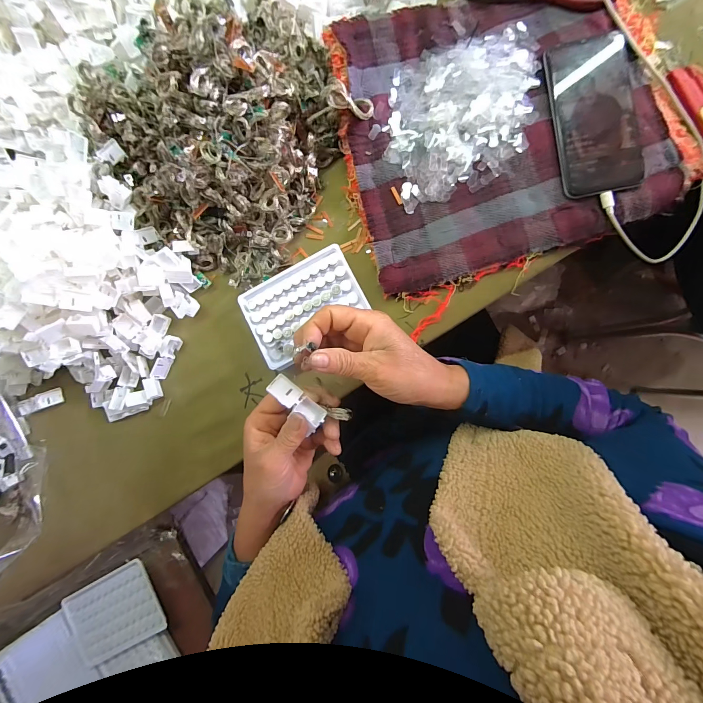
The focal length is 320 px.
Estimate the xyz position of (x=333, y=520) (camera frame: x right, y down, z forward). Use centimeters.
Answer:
(-1.8, 17.0, 32.7)

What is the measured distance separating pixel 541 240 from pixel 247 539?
437 millimetres

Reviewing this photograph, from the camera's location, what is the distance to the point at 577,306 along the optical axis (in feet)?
3.424

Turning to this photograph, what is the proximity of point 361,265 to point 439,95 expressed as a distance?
0.643ft

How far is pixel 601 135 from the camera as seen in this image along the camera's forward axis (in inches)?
12.95

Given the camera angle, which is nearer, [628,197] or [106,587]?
[628,197]

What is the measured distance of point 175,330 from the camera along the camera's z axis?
404 millimetres

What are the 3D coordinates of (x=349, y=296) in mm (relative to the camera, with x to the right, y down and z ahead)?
(-2, -60, 357)

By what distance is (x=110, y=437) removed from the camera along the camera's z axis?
411 mm

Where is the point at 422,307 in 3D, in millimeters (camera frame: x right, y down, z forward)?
(80, -50, 369)

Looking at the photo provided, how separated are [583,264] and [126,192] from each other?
3.561 ft

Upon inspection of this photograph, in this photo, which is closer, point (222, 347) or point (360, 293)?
point (360, 293)

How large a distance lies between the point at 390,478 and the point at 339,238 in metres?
0.274

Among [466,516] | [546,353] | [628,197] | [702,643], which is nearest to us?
[702,643]

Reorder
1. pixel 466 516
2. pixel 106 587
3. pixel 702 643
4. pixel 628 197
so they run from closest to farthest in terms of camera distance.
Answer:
pixel 702 643 → pixel 466 516 → pixel 628 197 → pixel 106 587

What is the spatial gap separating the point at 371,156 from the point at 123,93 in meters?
0.279

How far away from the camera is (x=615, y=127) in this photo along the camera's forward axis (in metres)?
0.327

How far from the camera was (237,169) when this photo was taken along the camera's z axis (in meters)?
0.318

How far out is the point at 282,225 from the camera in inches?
14.51

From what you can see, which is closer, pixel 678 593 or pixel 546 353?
pixel 678 593

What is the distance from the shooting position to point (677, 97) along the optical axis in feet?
1.089

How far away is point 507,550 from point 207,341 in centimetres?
36.4

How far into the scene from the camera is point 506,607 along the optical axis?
0.143 metres
